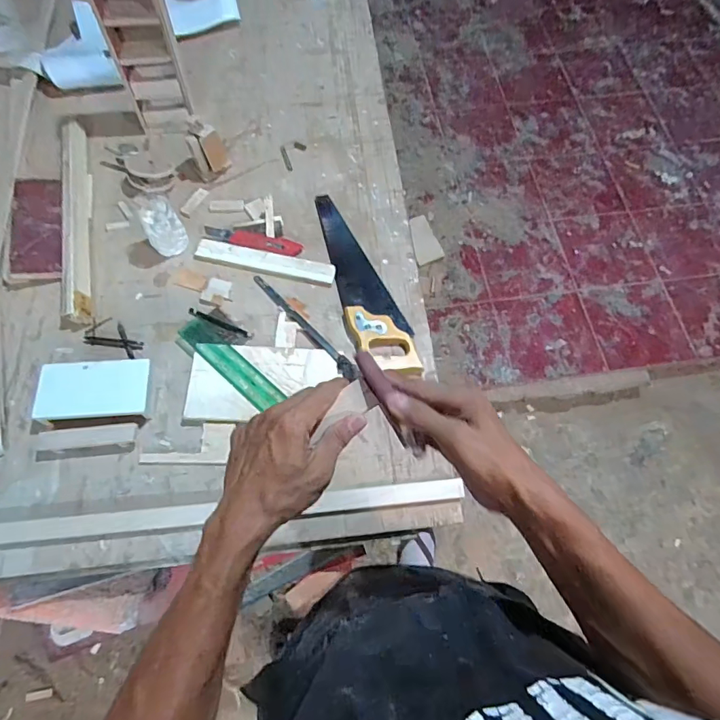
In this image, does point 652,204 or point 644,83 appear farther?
point 644,83

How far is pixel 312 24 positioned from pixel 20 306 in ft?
3.171

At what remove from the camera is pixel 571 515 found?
32.9cm

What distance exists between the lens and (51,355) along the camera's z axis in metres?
0.782

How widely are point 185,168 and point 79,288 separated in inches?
12.91

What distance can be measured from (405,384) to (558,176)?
1.746 metres

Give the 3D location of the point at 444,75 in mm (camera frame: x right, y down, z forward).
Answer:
(382, -1289, 2060)

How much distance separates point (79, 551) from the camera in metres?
0.655

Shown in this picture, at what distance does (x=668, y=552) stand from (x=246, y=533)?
57.71 inches

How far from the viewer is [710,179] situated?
1845 millimetres

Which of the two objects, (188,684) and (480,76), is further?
(480,76)

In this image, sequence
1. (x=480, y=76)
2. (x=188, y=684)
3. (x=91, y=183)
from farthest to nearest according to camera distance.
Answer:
(x=480, y=76) → (x=91, y=183) → (x=188, y=684)

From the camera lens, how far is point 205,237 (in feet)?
2.839

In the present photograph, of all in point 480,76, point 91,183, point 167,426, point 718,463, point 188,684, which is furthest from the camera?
point 480,76

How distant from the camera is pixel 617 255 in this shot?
5.431 ft

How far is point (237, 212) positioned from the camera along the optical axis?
0.900 meters

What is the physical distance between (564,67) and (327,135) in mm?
1734

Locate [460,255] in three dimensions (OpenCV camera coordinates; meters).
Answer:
(0.354, -0.368, 1.609)

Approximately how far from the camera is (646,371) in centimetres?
148.5

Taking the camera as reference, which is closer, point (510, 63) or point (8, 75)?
point (8, 75)

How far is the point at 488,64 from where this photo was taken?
2.105m

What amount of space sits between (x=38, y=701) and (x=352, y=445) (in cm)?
126.5

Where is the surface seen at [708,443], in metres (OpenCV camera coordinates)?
(1.121, 0.267, 1.464)
